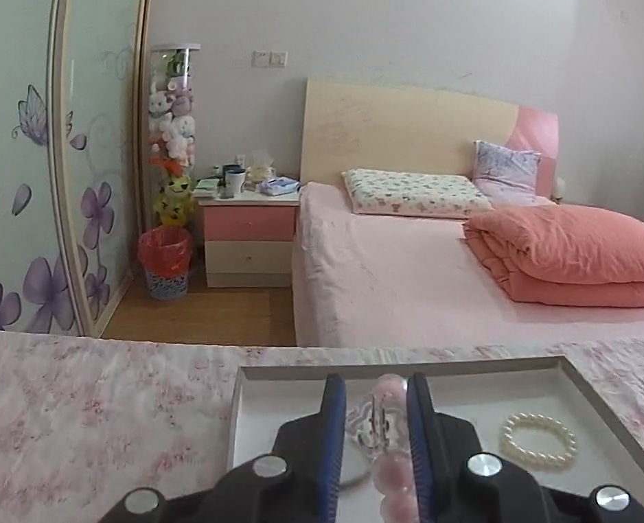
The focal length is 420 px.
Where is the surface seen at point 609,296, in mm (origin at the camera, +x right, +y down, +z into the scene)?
(935, 107, 1148)

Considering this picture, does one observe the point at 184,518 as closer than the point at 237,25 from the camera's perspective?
Yes

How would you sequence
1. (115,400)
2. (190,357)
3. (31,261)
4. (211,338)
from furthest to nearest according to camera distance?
(211,338)
(31,261)
(190,357)
(115,400)

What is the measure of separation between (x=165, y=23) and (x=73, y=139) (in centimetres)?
93.1

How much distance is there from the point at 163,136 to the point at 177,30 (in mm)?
591

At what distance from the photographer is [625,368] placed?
0.407m

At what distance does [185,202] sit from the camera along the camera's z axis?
6.512 ft

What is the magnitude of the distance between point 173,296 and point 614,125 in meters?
2.887

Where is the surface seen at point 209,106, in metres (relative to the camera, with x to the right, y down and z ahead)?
(-0.600, -0.807, 2.049)

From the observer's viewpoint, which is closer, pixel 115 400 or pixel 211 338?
pixel 115 400

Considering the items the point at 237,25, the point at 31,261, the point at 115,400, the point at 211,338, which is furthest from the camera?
the point at 237,25

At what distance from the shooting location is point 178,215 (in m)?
2.022

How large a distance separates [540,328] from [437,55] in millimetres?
1627

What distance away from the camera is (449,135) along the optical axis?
2135 millimetres

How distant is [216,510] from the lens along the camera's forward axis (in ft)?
0.202

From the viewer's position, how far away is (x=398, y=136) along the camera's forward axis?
2.119 meters

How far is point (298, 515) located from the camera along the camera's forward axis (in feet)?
0.215

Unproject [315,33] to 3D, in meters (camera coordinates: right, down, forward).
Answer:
(-0.064, -1.167, 1.948)

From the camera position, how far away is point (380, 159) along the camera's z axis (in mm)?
2155

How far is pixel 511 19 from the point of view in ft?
6.393

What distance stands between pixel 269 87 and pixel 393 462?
2180 millimetres

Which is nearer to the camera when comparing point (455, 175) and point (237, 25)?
point (237, 25)

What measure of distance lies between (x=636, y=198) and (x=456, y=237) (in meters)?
1.975
